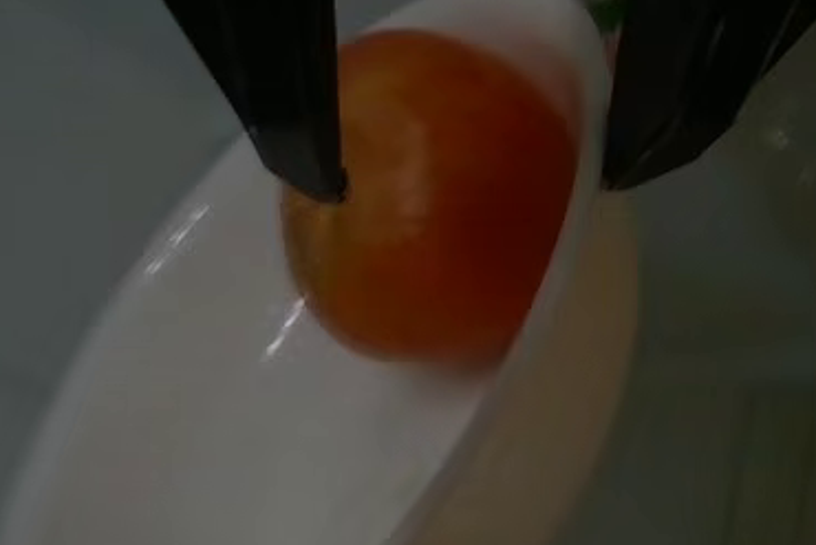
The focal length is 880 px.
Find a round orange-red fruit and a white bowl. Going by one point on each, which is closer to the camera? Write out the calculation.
Round orange-red fruit: pixel (422, 193), depth ~ 13.0 cm
White bowl: pixel (278, 490), depth ~ 20.1 cm
Depths: 13.0 < 20.1
Closer to the camera: round orange-red fruit
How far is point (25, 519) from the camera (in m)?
0.202
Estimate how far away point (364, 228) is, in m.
0.134
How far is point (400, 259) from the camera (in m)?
0.133
